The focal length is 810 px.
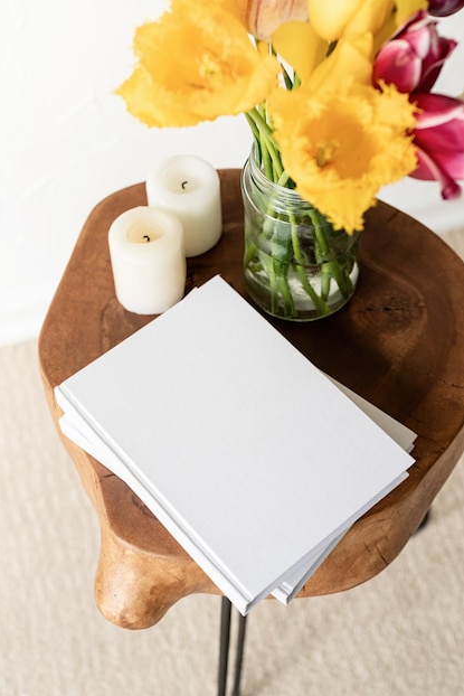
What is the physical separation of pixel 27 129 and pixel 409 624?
931 mm

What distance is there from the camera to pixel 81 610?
1241mm

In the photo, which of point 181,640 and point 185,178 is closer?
point 185,178

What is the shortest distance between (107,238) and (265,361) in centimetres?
27

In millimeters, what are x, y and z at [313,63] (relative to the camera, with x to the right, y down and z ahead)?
(58, -201, 576)

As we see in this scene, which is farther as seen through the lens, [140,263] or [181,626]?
[181,626]

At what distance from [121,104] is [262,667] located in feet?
2.79

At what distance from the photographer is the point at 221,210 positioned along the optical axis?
3.07 ft

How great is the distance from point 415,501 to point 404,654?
53 centimetres

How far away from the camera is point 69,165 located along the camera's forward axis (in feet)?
4.13

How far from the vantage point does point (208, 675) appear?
3.90ft

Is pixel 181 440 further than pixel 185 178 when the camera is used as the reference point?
No

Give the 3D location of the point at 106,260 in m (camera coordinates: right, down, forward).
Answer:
(-0.14, -0.10, 0.90)

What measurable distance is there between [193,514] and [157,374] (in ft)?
0.46

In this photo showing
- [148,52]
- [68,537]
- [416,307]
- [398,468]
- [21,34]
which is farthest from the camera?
[68,537]

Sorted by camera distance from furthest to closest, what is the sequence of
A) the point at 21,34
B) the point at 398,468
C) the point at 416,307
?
the point at 21,34 > the point at 416,307 > the point at 398,468

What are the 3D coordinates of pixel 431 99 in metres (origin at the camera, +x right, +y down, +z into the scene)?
(0.14, -0.17, 0.56)

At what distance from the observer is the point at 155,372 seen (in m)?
0.74

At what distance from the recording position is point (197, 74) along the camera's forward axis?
0.57 m

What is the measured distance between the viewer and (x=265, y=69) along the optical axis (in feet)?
1.78

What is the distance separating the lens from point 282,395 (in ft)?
2.39

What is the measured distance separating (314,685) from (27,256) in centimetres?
82

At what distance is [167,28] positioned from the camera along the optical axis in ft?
1.84
